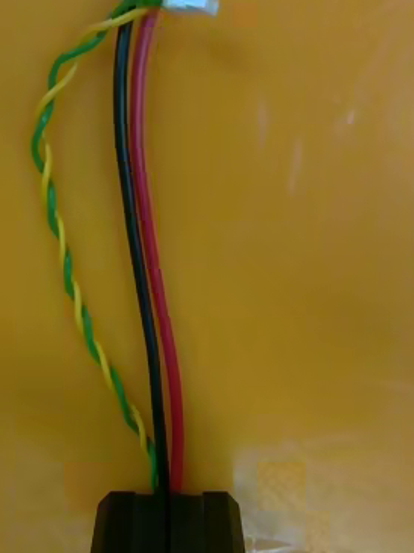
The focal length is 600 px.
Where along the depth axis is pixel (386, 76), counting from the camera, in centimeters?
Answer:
8.7
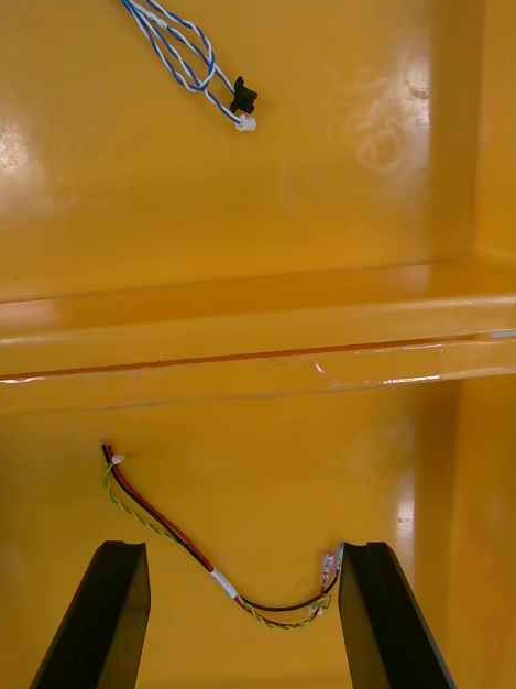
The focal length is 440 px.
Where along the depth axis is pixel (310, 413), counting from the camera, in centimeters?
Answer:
23.7
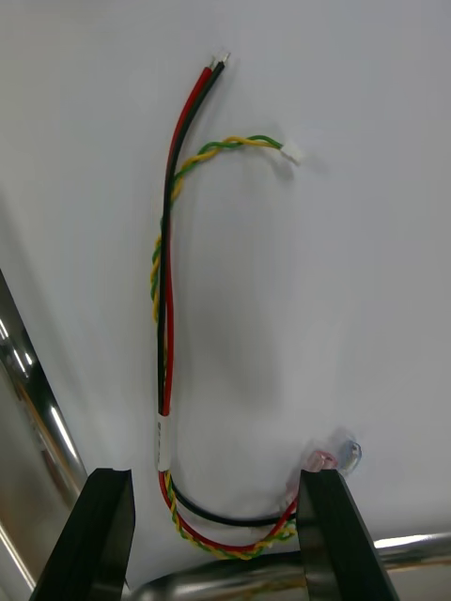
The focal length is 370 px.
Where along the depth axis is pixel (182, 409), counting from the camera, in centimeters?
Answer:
12.4
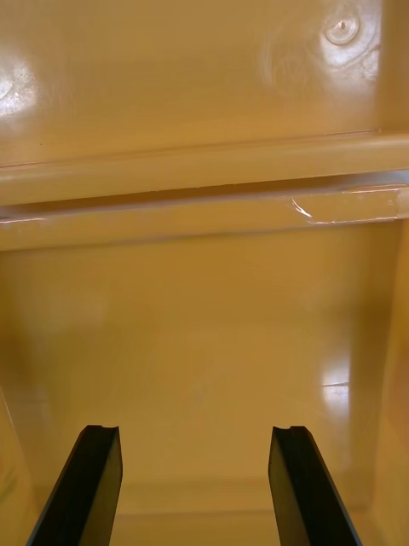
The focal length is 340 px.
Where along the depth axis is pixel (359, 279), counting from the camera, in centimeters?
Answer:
23.1
